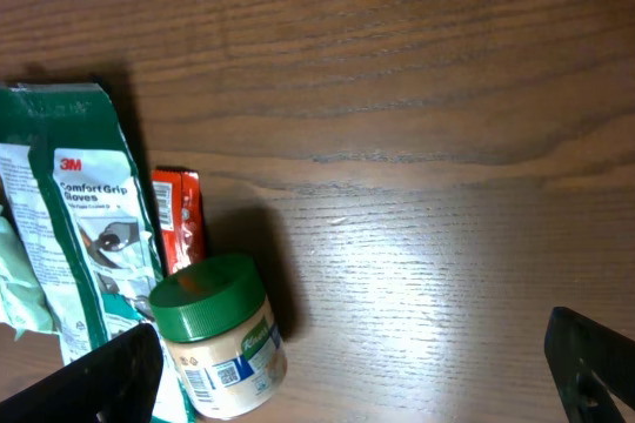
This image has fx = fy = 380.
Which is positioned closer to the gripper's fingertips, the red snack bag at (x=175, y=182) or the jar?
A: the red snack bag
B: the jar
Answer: B: the jar
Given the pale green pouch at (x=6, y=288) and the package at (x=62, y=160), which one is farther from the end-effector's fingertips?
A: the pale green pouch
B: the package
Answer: A: the pale green pouch
